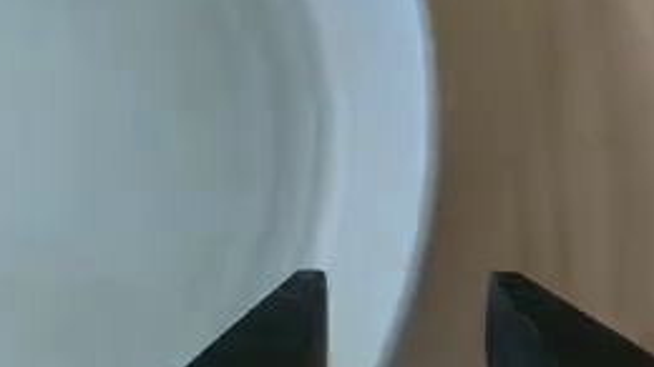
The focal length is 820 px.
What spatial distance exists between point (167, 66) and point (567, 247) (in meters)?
0.085

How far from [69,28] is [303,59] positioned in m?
0.053

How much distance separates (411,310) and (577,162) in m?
0.040

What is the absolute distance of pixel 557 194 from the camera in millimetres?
144

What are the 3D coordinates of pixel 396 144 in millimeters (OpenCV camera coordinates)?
(12, -7, 141)

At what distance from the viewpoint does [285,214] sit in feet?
0.508

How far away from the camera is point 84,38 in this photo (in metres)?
0.170

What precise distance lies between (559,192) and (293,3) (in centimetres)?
6.1

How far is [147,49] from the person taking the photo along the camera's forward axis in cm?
16.6

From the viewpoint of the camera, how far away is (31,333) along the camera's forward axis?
16.6 cm

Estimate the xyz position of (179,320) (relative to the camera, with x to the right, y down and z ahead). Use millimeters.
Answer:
(-28, 26, 158)

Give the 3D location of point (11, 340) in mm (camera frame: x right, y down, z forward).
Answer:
(-64, 32, 166)

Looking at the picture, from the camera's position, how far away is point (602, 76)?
0.475 feet

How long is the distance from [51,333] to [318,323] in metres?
0.093

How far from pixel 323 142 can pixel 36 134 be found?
0.206 ft

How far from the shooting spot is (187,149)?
6.37 inches

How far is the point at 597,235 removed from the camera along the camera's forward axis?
5.58 inches

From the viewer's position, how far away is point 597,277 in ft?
0.462
